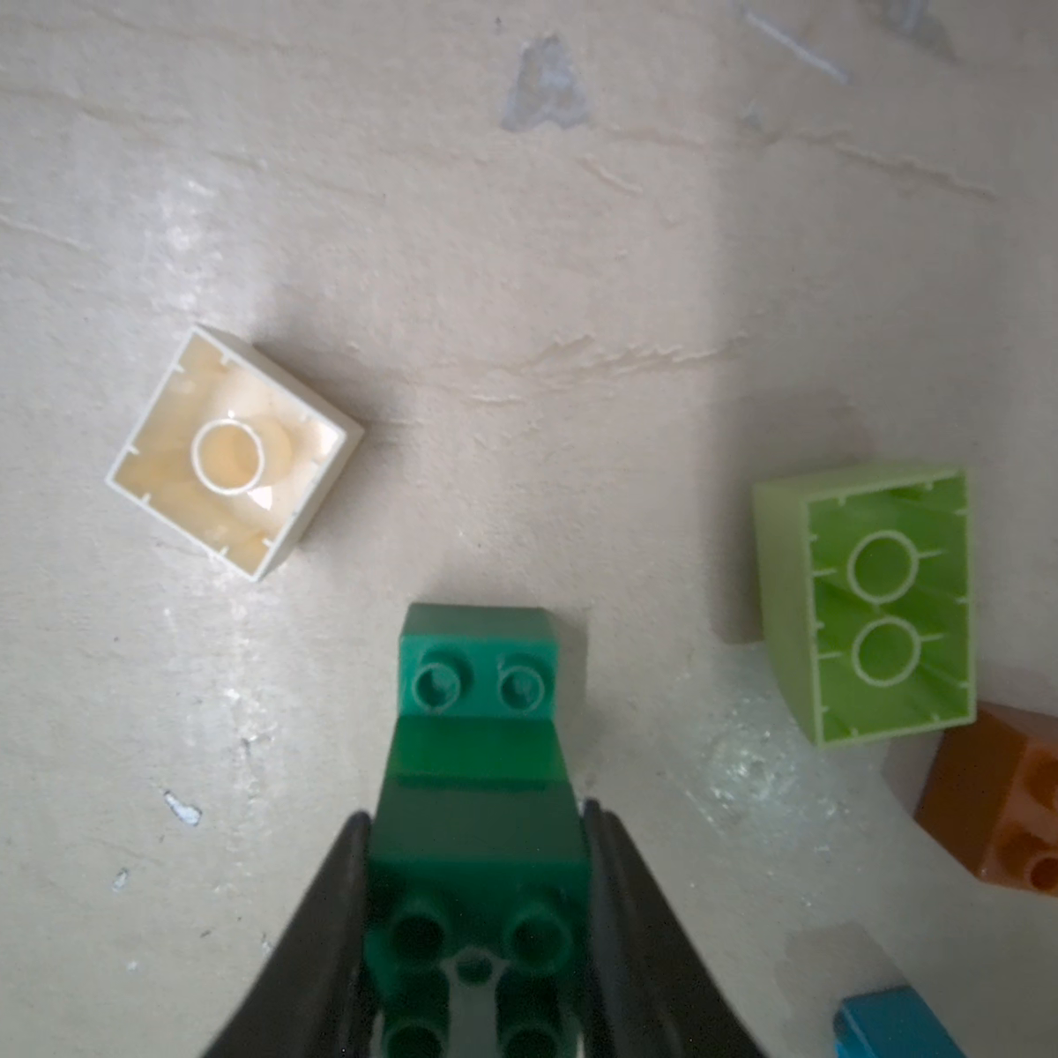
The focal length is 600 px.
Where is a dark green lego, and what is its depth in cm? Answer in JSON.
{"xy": [479, 850], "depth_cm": 8.4}
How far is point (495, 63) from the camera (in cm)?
11.1
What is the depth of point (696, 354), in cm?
12.0
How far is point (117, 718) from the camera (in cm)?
13.5
